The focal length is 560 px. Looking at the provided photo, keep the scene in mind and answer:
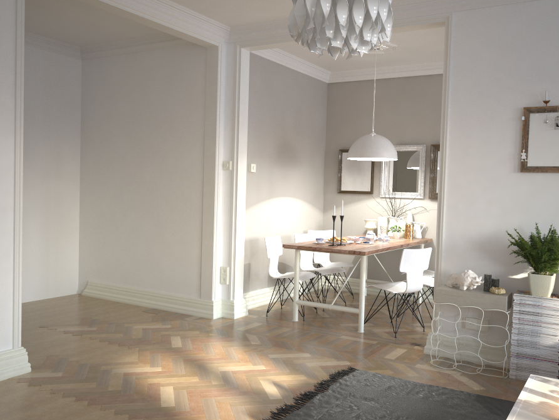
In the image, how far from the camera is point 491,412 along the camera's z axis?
3.21m

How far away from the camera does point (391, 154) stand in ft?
18.6

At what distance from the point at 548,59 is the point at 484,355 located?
7.22 feet

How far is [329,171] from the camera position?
7.23 meters

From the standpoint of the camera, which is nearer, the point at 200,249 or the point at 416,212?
the point at 200,249

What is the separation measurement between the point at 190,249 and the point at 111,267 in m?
1.16

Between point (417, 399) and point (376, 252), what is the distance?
1838 mm

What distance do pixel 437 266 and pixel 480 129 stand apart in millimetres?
1106

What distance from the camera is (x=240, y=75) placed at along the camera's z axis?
5.37 meters

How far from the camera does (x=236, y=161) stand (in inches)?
213

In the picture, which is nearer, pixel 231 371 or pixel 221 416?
pixel 221 416

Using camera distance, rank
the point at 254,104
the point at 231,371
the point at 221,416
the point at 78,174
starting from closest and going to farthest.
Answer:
the point at 221,416
the point at 231,371
the point at 254,104
the point at 78,174

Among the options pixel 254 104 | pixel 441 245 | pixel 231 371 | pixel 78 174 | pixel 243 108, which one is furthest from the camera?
pixel 78 174

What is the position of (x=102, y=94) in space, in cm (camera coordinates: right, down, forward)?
(-196, -128, 619)

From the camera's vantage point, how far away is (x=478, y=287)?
13.8 feet

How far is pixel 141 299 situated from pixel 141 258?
429mm

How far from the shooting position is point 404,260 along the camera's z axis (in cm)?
484

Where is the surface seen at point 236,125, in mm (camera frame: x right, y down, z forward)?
(-415, -818, 5387)

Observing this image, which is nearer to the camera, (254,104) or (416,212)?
(254,104)

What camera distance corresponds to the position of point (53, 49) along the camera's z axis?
19.8ft

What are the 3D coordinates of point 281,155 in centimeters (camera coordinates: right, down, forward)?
(3, -62, 636)

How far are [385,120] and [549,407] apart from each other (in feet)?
16.9

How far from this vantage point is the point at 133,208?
596cm
